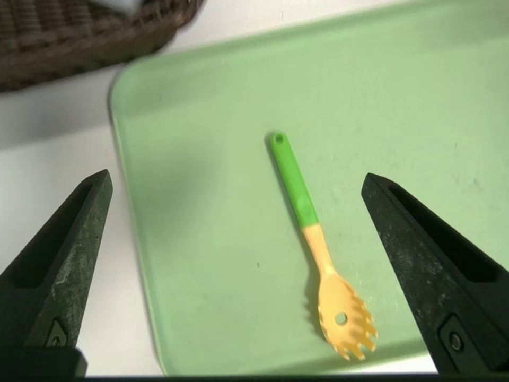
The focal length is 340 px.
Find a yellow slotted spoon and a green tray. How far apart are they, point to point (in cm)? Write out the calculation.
Yellow slotted spoon: at (345, 317), depth: about 25.6 cm
Green tray: at (401, 89), depth: about 27.9 cm
Difference in the image plane: about 18.8 cm
Depth difference = 27.9 - 25.6 = 2.3 cm
Distance = sqrt(difference in the image plane^2 + depth difference^2) = sqrt(18.8^2 + 2.3^2) = 18.9 cm
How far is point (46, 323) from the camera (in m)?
0.071
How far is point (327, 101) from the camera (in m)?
0.280
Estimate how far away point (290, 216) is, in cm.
27.1
